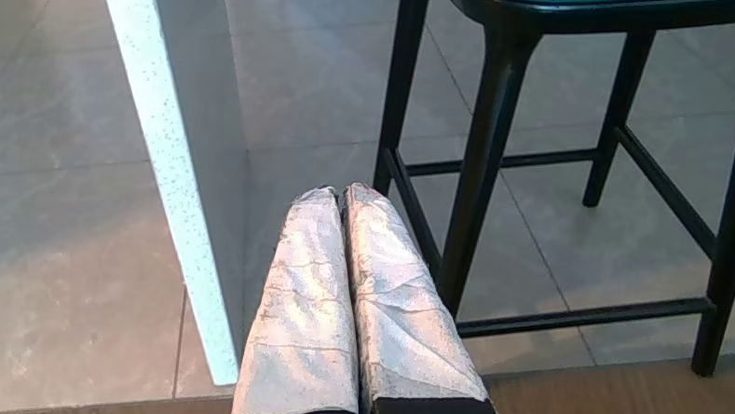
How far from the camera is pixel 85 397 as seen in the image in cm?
83.5

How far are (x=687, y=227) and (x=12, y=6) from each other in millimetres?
2149

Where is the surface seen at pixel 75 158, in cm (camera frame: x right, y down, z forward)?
(-65.6, -10.9, 130.0)

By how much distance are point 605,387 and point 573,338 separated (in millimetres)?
90

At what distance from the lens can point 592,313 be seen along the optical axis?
82.7 cm

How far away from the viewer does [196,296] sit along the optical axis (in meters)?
0.731

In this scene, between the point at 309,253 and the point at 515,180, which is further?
the point at 515,180

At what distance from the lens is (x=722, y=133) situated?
4.532 feet

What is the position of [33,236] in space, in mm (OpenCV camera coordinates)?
(-647, 55, 1100)

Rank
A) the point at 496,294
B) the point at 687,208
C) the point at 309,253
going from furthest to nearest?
the point at 496,294
the point at 687,208
the point at 309,253

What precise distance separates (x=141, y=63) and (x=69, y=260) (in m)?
0.658

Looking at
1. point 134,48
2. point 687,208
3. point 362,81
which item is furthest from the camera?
point 362,81

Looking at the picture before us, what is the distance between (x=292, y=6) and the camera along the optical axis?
1.944 metres

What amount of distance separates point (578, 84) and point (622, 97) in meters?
0.562

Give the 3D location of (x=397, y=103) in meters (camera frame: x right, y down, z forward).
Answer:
(0.041, -0.155, 0.947)

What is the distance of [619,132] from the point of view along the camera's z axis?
104.6 cm

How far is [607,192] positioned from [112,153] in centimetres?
103.8

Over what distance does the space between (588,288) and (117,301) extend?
0.779 metres

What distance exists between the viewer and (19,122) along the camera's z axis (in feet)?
4.653

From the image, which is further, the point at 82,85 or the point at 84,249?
the point at 82,85

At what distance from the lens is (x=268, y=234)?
1.127 meters

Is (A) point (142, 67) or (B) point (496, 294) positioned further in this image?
(B) point (496, 294)

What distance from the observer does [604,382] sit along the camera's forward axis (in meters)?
0.904
